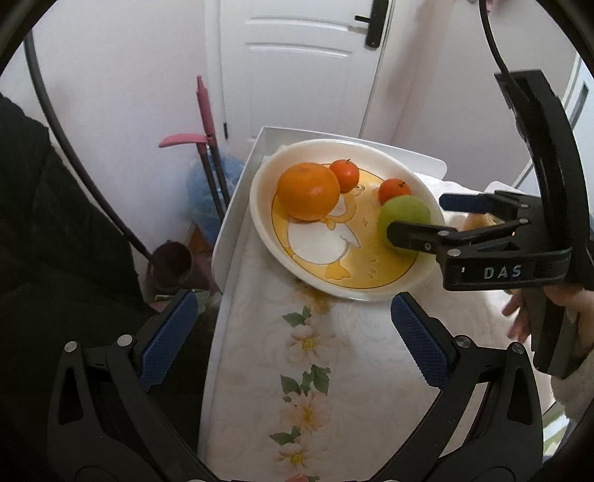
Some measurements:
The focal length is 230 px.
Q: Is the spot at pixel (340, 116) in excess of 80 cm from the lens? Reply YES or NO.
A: YES
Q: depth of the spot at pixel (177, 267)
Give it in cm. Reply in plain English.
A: The distance between the lens and the spot at pixel (177, 267) is 78.2 cm.
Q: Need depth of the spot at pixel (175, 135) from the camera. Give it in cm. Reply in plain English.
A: The z-distance from the camera to the spot at pixel (175, 135) is 37.1 cm.
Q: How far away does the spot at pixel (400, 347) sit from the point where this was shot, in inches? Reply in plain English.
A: From the viewpoint of this photo, the spot at pixel (400, 347) is 6.2 in away.
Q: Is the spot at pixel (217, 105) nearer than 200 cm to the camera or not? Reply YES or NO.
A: YES
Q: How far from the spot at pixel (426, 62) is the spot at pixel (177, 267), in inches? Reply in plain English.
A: The actual distance between the spot at pixel (177, 267) and the spot at pixel (426, 62) is close to 53.2 in.
